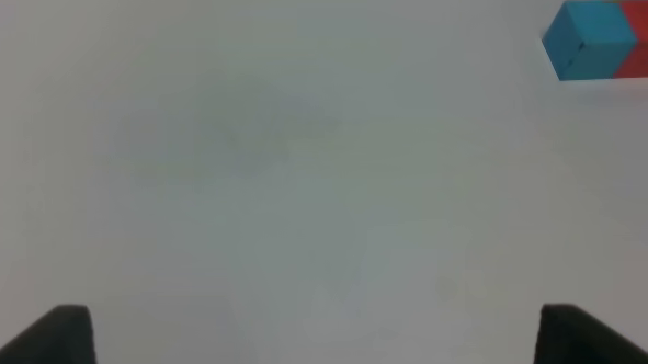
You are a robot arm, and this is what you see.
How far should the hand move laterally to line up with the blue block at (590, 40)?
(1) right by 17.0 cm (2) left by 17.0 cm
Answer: 1
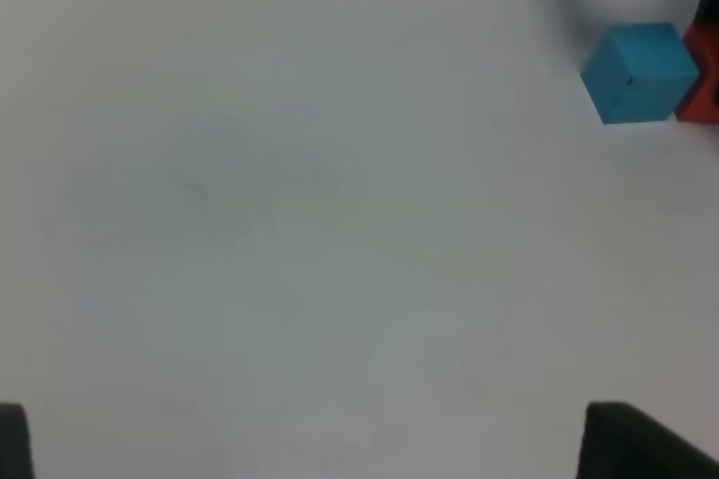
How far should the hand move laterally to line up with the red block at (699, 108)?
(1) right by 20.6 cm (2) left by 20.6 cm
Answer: 1
